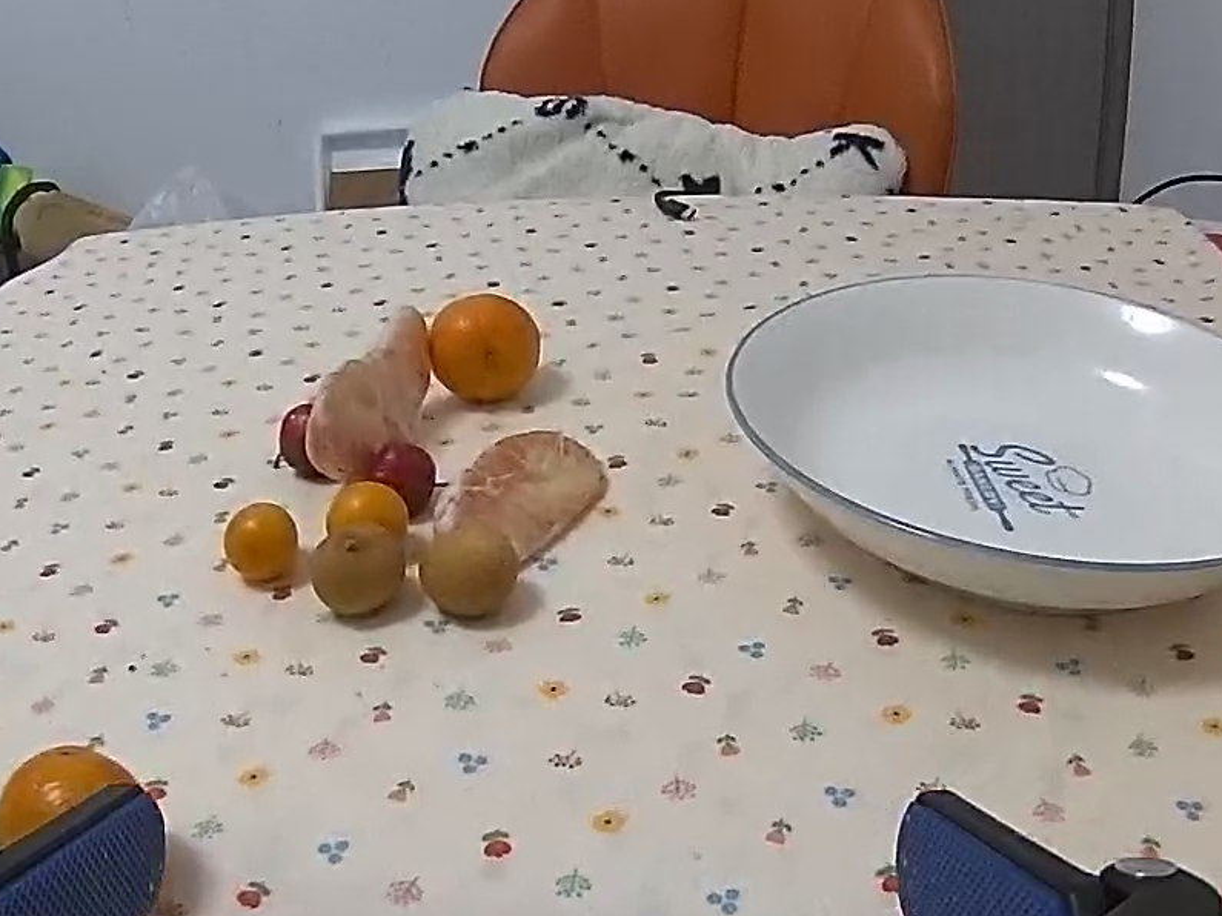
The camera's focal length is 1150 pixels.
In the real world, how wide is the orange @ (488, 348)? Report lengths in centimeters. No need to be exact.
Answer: I'd put it at 4 centimeters.
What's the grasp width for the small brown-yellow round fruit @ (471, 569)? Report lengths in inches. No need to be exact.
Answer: Around 1 inch across.
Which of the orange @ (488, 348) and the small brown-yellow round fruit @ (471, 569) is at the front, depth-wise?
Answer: I'd say the small brown-yellow round fruit.
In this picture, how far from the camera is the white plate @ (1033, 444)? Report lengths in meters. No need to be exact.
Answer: Approximately 0.38 meters.
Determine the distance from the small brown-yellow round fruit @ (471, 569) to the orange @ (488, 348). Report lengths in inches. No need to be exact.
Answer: Just about 5 inches.
